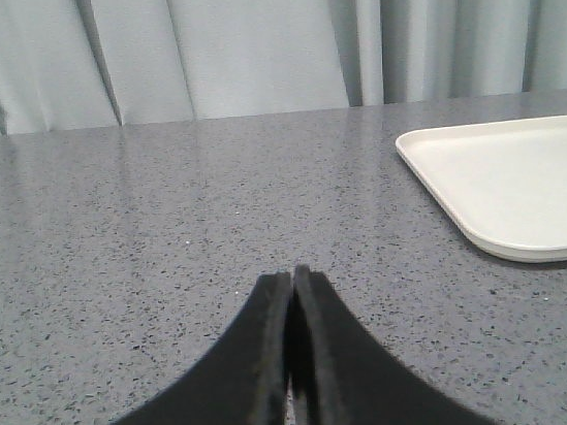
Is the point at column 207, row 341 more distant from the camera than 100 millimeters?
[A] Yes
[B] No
A
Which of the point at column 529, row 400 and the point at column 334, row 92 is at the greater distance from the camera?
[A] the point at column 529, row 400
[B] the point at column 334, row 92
B
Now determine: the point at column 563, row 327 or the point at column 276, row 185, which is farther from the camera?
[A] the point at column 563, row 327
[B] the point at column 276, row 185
B
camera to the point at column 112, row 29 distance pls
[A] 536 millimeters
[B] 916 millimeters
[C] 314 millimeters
A
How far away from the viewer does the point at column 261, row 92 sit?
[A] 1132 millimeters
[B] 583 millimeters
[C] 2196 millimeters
B
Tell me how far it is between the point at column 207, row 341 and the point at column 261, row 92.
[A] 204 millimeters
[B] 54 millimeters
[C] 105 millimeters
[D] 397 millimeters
D
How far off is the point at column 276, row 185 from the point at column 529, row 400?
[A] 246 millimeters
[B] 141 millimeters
A
